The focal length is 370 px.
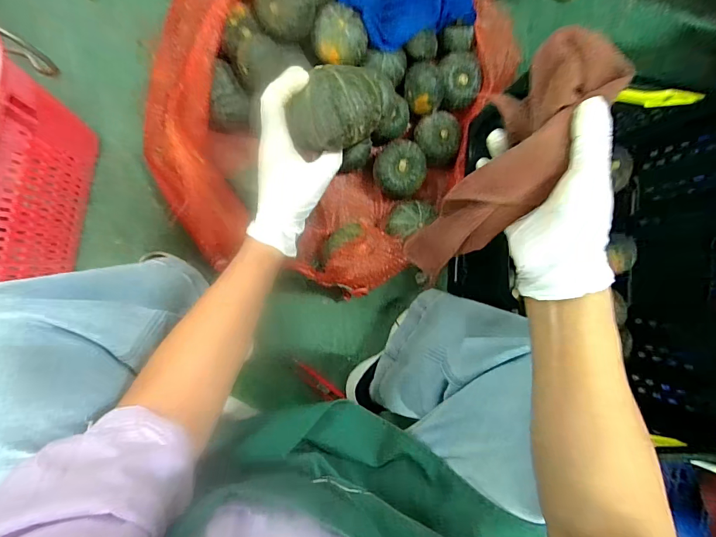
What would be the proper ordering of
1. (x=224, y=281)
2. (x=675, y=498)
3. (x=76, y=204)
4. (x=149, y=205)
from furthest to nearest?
1. (x=675, y=498)
2. (x=149, y=205)
3. (x=76, y=204)
4. (x=224, y=281)

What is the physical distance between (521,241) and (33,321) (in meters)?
0.401

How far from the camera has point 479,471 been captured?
1.212 ft

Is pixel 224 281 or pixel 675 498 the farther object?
pixel 675 498

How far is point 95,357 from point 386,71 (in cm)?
67.0

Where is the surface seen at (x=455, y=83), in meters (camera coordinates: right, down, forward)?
(0.199, -0.378, 0.753)

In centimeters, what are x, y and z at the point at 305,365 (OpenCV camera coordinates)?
(-10.9, 20.2, 76.5)

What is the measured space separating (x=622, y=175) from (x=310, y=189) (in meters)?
0.771

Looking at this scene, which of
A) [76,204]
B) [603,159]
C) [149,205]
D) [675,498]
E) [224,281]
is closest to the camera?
[603,159]

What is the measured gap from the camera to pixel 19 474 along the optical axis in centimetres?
21.6

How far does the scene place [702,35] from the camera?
84.2 centimetres

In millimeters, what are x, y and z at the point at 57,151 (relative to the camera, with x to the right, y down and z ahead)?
(-491, -190, 601)

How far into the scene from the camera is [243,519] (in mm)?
224

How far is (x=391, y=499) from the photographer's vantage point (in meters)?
0.398

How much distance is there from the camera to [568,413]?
286 mm

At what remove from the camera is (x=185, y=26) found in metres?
0.654

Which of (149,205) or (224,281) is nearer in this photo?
(224,281)

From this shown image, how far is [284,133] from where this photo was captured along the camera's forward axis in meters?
0.350

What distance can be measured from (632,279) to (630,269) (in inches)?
1.23

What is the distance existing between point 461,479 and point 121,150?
2.644 feet

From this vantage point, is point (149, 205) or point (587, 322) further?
point (149, 205)

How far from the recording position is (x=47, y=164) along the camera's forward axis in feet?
1.904
